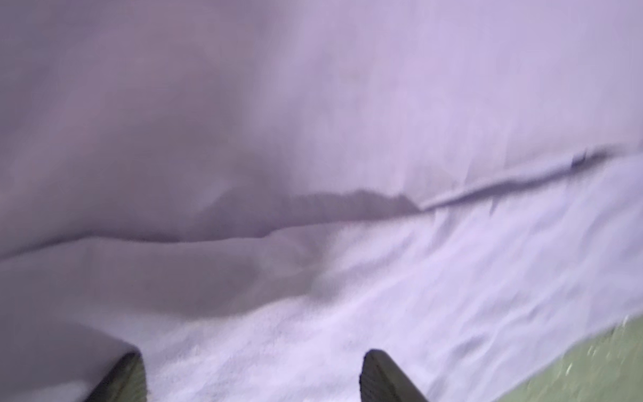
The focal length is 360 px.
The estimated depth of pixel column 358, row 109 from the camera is 10.1 cm.
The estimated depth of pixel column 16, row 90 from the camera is 5.6 cm.
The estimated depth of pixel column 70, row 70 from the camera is 6.0 cm.
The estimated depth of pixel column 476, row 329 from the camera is 17.5 cm.
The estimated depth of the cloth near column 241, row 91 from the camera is 8.2 cm.
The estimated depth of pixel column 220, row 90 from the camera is 7.9 cm.
